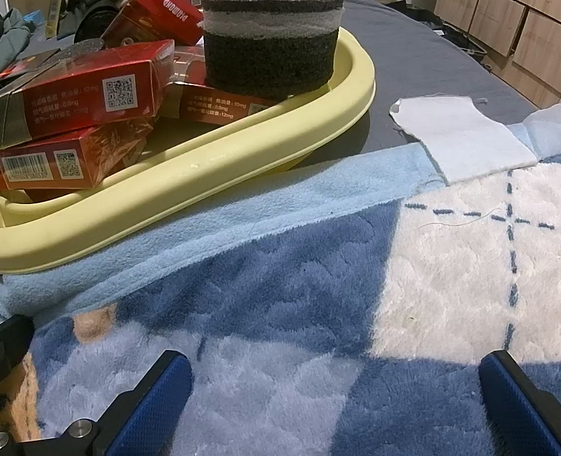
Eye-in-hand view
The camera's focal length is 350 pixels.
Q1. What's the distance from my viewpoint to the spot at pixel x=355, y=261?
A1. I'd say 0.16 meters.

Q2. What is the distance between the camera and the spot at pixel x=262, y=298?
A2. 0.15 meters from the camera.

Q3. the depth at the spot at pixel x=522, y=70?
A3. 1.27 meters from the camera.

Q4. Is the spot at pixel x=463, y=16 nearer than 3.2 meters to the camera or not? Answer yes or no.
A4. yes

Q5. For this image, determine the depth of the spot at pixel x=101, y=397.
A5. It's 0.12 meters away.

Q6. Could you estimate how far the spot at pixel x=77, y=331 is from the camera?
A6. Maybe 0.14 meters.

Q7. What's the as-the-crow-flies distance from the spot at pixel x=262, y=298 to the spot at pixel x=355, y=261?
A7. approx 0.05 meters

